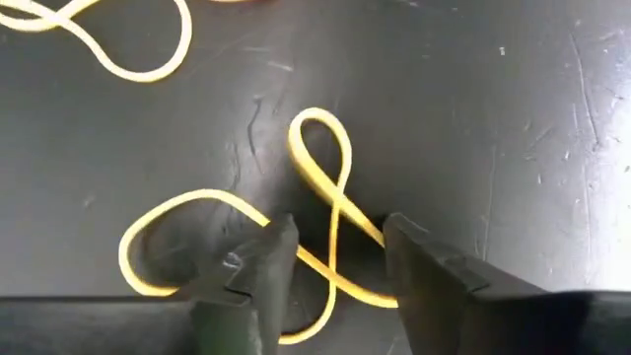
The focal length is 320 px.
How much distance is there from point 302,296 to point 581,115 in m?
0.118

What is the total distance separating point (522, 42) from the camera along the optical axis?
0.114 m

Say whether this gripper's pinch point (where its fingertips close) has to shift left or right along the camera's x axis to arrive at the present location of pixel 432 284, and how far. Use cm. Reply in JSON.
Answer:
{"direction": "right", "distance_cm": 1.7}

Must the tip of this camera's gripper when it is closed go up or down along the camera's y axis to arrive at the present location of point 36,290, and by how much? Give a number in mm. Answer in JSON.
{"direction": "down", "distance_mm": 19}

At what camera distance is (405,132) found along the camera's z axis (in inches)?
4.37

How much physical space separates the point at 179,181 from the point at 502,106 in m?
0.115

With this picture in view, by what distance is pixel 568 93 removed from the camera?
114mm

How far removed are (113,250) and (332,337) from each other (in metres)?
0.079

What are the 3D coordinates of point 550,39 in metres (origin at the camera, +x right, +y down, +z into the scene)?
(0.085, -0.049, 0.114)

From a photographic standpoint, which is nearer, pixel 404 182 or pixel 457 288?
pixel 457 288

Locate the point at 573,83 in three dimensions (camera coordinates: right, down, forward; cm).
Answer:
(9.3, -3.3, 11.4)

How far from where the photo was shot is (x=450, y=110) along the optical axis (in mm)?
112

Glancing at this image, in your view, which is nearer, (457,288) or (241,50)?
(457,288)

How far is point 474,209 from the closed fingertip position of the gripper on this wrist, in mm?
46

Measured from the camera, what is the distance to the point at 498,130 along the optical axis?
11.2cm

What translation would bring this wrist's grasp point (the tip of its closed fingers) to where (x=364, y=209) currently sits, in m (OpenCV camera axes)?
(0.007, -0.007, 0.000)

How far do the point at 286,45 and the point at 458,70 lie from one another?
61 millimetres

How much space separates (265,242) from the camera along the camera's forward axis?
82 mm

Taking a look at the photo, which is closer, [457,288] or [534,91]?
[457,288]

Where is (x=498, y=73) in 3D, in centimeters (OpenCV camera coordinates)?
(6.6, -3.6, 11.3)

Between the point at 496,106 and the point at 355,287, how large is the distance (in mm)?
80

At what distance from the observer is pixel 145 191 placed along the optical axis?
0.107 metres

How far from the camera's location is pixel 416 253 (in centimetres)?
8.1

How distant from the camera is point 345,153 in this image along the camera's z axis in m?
0.110
